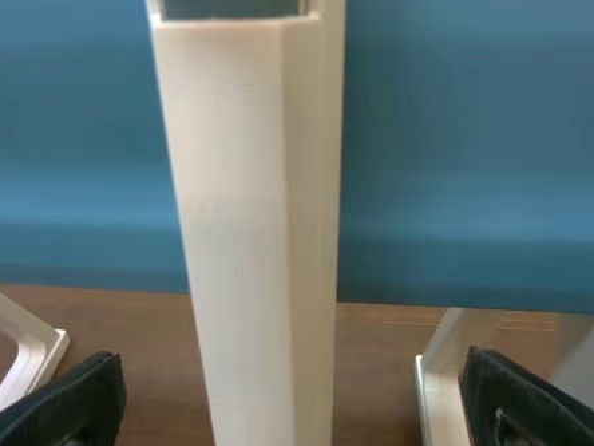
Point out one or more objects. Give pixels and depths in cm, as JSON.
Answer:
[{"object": "blue bar", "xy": [28, 125], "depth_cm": 9.7}]

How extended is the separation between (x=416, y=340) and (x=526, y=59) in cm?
29.3

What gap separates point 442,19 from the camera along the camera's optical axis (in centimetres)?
7.5

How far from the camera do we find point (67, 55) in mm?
88

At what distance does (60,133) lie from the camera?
97 mm

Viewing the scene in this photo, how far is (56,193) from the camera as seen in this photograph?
0.337 ft

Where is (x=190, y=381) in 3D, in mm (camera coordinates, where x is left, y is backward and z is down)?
(79, -324, 117)

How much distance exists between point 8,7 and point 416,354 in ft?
1.044

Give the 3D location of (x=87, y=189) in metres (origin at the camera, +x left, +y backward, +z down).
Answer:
(0.049, -0.101, -0.008)

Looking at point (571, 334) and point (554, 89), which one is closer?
point (554, 89)

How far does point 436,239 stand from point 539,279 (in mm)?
22

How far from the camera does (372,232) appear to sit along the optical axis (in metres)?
0.094

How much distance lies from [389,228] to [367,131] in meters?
0.021

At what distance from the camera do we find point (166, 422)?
0.985 feet

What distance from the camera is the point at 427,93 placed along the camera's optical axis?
3.21 inches

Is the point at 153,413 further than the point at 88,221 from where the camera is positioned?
Yes

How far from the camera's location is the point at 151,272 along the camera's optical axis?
0.106 metres

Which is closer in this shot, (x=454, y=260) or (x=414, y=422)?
(x=454, y=260)
